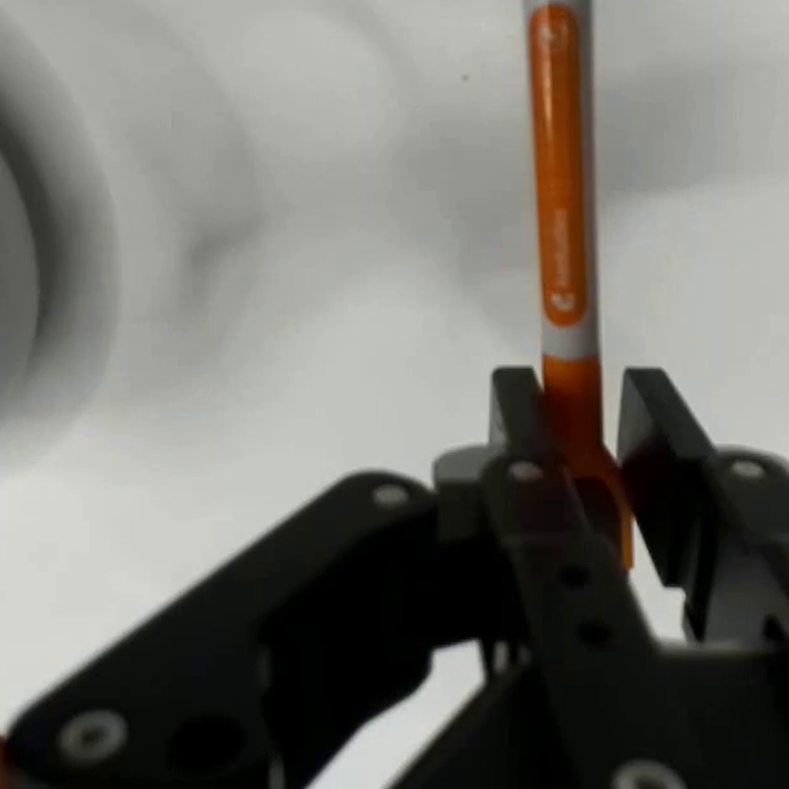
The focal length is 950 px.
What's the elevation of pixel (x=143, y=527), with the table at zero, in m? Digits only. 0.000
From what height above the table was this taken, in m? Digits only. 0.271
